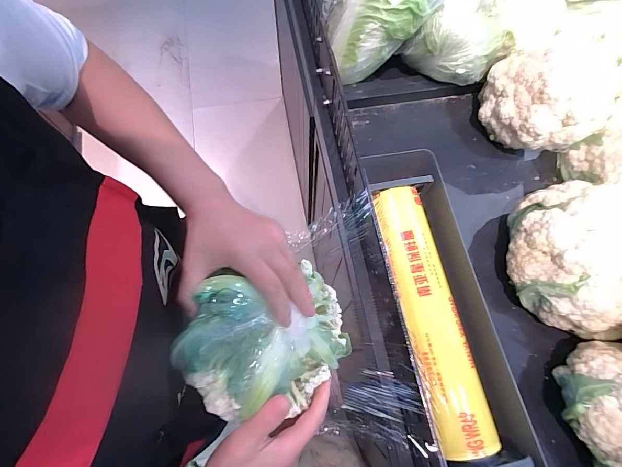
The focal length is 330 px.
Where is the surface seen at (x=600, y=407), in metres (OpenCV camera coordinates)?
(0.369, 0.221, 0.425)

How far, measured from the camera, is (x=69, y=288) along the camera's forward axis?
192 millimetres

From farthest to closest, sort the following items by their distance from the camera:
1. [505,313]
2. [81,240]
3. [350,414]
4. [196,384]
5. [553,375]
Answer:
[505,313] → [553,375] → [350,414] → [196,384] → [81,240]

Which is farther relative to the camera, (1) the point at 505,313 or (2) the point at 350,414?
(1) the point at 505,313

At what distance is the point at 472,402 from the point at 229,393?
0.305 m

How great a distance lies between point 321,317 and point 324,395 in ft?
0.309

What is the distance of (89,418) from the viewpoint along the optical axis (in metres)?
0.200

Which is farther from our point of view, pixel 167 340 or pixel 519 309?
pixel 519 309

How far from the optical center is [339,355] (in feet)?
1.260

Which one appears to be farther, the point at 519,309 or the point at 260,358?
the point at 519,309

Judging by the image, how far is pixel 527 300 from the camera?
1.693 feet

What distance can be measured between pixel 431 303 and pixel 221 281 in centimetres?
29.6

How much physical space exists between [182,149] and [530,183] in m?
0.623

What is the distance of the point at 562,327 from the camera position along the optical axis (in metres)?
0.502

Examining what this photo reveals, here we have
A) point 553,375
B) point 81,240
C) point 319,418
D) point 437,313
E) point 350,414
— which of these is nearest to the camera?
point 81,240

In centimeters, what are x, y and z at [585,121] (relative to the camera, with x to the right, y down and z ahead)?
(44.5, -18.1, 54.1)

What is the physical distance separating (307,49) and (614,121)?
65.7 cm

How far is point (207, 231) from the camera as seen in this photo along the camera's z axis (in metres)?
0.320

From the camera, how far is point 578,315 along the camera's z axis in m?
0.465

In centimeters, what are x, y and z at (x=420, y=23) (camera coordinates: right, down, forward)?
(19.2, -36.7, 58.4)

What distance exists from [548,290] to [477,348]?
13.1 centimetres

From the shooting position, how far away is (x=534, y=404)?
0.514m

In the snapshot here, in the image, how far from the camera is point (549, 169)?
0.639 m
